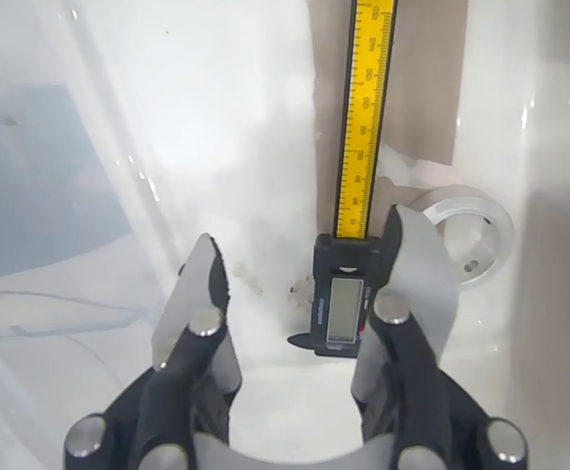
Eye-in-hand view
Question: which of the digital caliper at pixel x=369, y=94 and the surface at x=392, y=275 does the camera see from farther away
Answer: The digital caliper at pixel x=369, y=94

Question: In three-dimensional space, how far apart are the digital caliper at pixel x=369, y=94 and the surface at x=213, y=274?
Answer: 8.7 cm

Question: Is distance camera to the surface at x=75, y=390 smaller than 50 cm? (Y/N)
Answer: Y

Question: Going by depth from the camera, is the surface at x=268, y=77 the nearer one relative to the surface at x=106, y=439? (Y/N)
Answer: N

